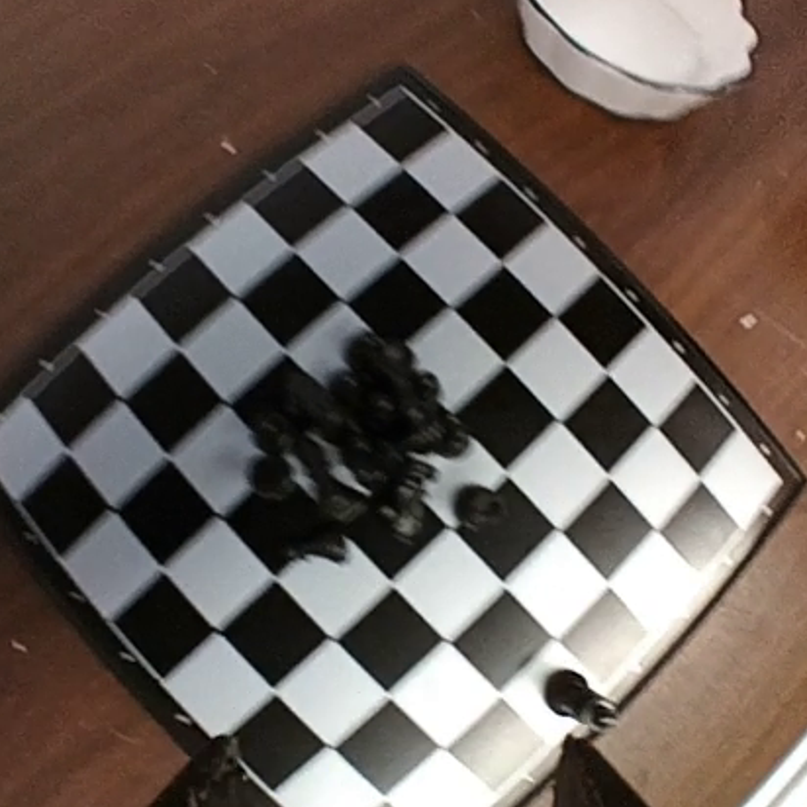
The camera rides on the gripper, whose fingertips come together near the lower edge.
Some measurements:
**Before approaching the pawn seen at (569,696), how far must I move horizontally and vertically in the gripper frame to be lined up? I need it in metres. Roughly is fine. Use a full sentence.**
The in-plane displacement from the gripper axis to the pawn seen at (569,696) amounts to 0.07 m right and 0.11 m down.

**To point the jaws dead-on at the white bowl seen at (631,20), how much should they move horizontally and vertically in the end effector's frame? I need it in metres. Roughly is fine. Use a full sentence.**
Aligning the claw with the white bowl seen at (631,20) in the gripper's frame takes 0.13 m right and 0.17 m up.

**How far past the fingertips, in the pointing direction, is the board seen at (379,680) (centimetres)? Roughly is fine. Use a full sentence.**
Moving straight along its axis, the tool tip reaches the level of the board seen at (379,680) after 12 cm.

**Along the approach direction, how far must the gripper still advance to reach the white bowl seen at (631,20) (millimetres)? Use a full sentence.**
Counting only the direction the gripper points, the white bowl seen at (631,20) is ahead of the jaw tips by 327 mm.

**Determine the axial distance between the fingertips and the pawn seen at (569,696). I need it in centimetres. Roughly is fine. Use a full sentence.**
Measured along the approach axis, the fingertips are short of the pawn seen at (569,696) by 11 cm.

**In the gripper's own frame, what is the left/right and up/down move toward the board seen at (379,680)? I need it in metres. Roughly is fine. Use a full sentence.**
The sideways and vertical offset from the gripper's axis to the board seen at (379,680) is 0.01 m left and 0.10 m down.

